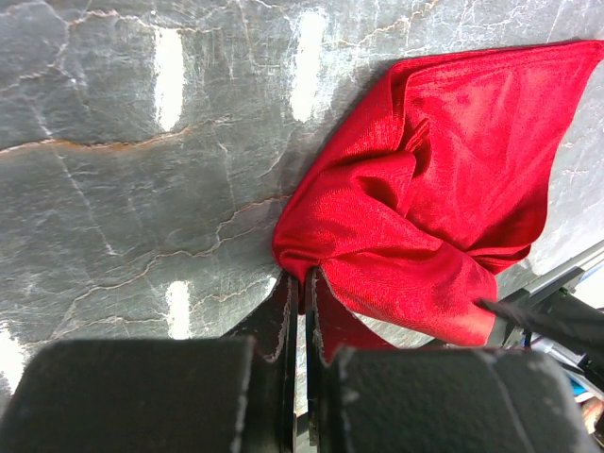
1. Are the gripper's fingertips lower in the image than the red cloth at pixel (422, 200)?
yes
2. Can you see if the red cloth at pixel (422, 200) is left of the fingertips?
no
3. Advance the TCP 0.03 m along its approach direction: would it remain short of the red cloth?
yes
